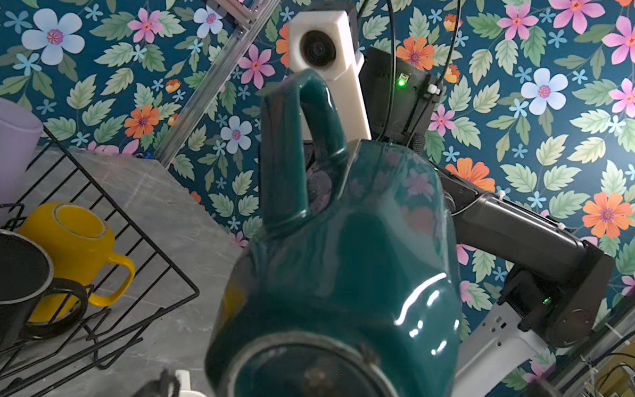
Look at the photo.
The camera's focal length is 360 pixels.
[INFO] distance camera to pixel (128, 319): 50.7 cm.
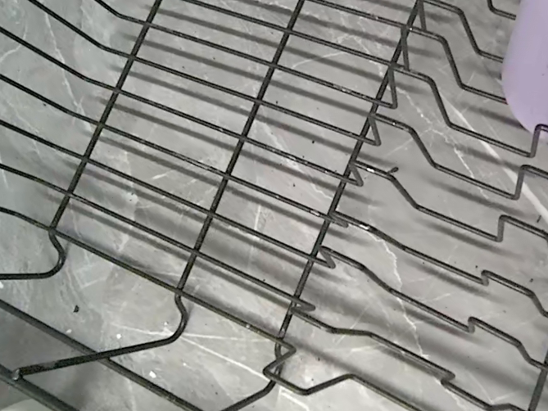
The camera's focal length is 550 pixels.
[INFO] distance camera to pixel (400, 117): 35.9 cm.
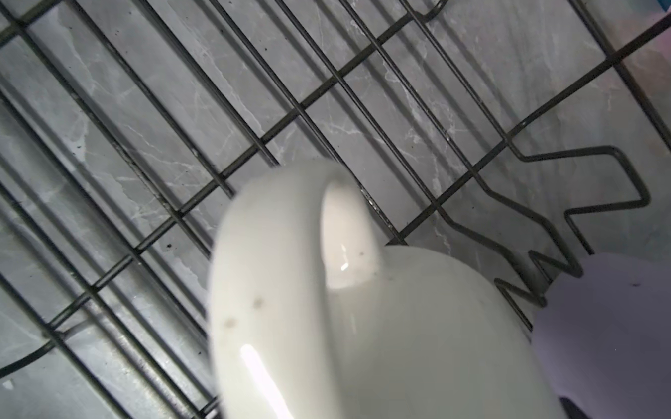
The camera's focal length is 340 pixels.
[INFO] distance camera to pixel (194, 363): 19.6 cm.
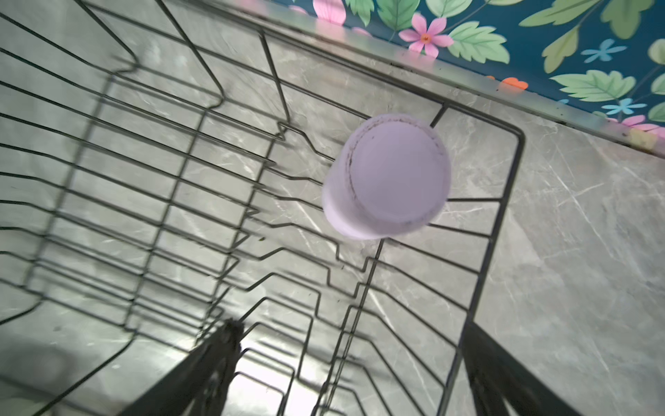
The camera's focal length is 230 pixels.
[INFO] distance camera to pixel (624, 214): 28.7 cm.
